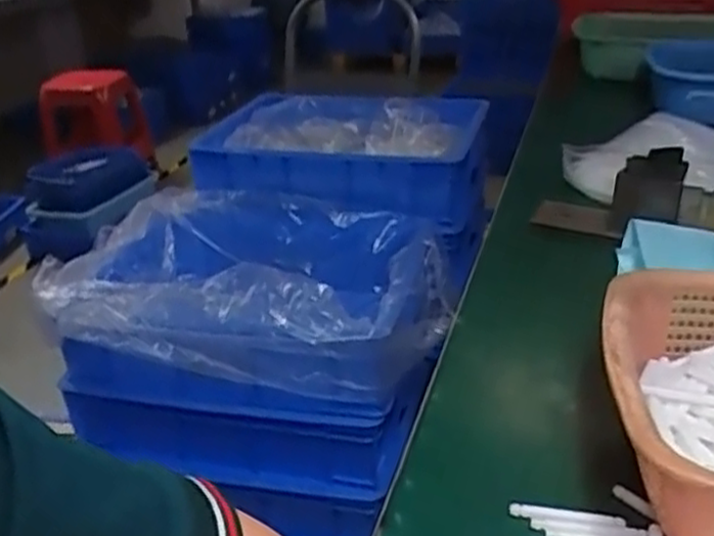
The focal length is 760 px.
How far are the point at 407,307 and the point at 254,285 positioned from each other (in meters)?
0.17

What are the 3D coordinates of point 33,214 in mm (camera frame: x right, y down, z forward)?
(-988, -164, 2311)

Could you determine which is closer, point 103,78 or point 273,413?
point 273,413

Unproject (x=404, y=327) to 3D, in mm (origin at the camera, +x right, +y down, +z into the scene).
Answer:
(53, 67, 843)

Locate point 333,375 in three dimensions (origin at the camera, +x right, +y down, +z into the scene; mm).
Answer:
(-25, 115, 808)

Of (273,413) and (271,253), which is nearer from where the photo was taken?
(273,413)

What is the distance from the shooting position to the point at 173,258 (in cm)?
107.8

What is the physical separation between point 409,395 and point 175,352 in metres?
0.29

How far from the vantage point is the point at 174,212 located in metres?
1.08

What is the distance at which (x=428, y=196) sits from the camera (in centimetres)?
102.4

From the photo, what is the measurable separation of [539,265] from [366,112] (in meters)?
0.60

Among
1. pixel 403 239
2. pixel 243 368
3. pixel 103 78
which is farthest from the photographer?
pixel 103 78

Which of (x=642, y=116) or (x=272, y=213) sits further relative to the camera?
(x=272, y=213)

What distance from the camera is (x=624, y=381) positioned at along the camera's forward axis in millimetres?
376

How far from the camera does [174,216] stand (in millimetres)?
1082

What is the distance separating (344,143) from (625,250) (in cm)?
60.4

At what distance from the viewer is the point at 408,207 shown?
3.413 ft

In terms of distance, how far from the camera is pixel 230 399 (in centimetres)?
84.0

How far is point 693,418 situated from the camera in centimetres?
43.4

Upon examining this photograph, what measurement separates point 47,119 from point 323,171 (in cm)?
184.2

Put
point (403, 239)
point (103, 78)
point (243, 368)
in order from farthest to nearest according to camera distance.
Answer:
point (103, 78) > point (403, 239) > point (243, 368)

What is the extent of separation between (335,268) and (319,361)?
28.2 cm

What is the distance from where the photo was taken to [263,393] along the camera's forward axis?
0.82 meters
